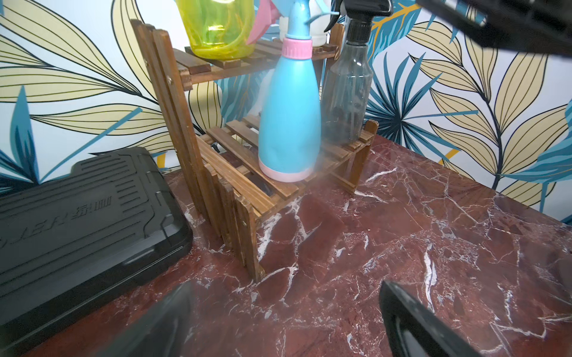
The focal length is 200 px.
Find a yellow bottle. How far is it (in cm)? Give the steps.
Location: (217, 21)
Opposite edges: (186, 29), (250, 29)
Apparent span = 250 − 186 = 64 px
True span ≈ 7.1 cm
Depth = focal length × true span / apparent span = 200 × 7.1 / 64 = 22.2 cm
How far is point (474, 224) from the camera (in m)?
0.436
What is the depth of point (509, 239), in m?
0.411
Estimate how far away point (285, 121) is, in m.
0.224
